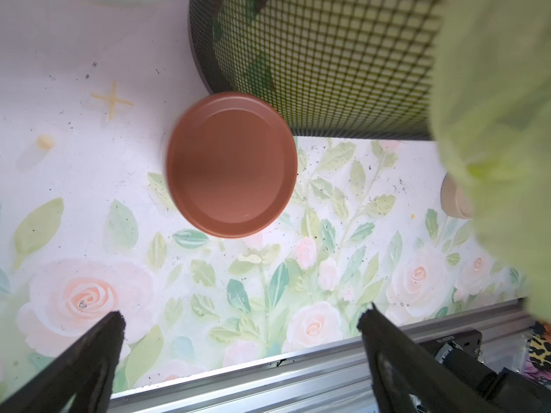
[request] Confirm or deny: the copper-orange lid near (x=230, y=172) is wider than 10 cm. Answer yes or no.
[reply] No
